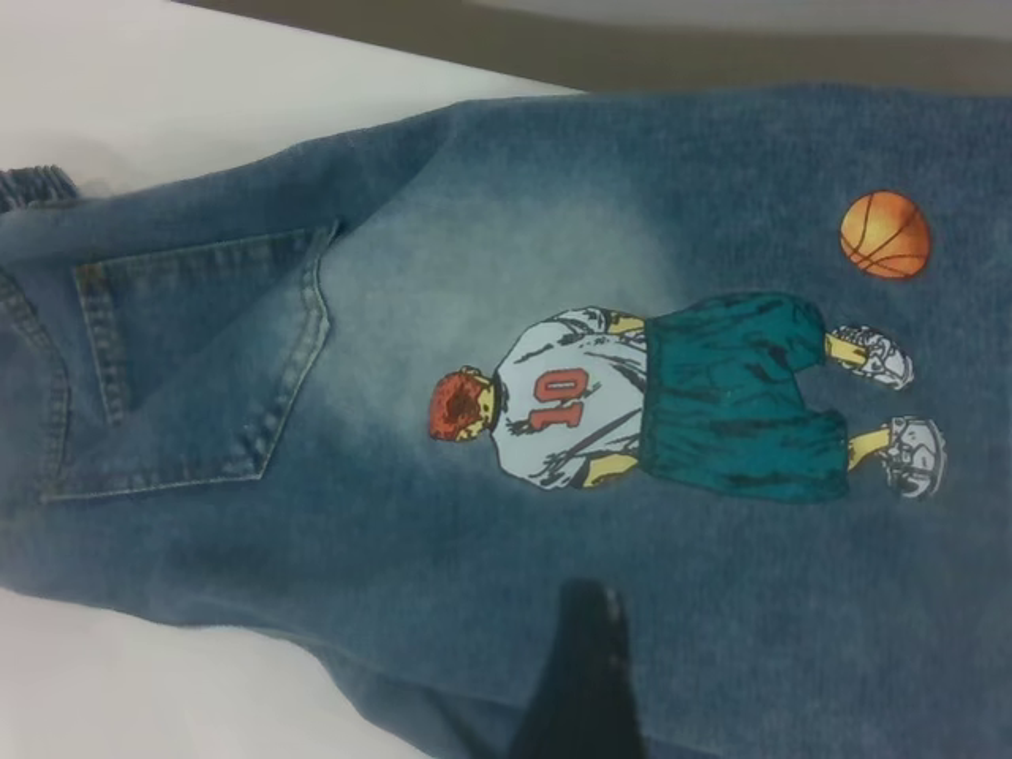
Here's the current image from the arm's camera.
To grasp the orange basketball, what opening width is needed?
1.0 inches.

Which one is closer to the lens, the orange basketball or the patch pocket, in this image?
The orange basketball.

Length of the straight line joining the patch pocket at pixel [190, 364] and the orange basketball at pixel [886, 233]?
9.4 inches.

